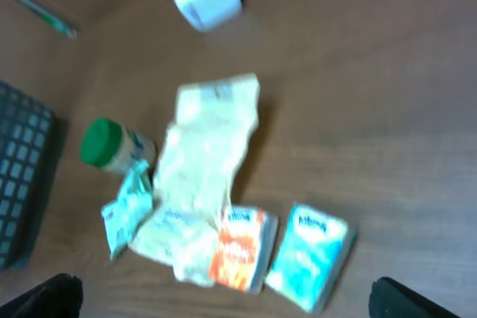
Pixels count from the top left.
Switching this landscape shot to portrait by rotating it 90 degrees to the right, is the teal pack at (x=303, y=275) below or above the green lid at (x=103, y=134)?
below
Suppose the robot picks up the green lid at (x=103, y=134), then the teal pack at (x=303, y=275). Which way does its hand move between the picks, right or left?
right
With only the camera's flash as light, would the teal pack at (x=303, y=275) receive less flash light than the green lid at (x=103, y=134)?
no
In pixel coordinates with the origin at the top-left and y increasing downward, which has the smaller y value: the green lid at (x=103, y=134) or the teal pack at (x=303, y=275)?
the green lid
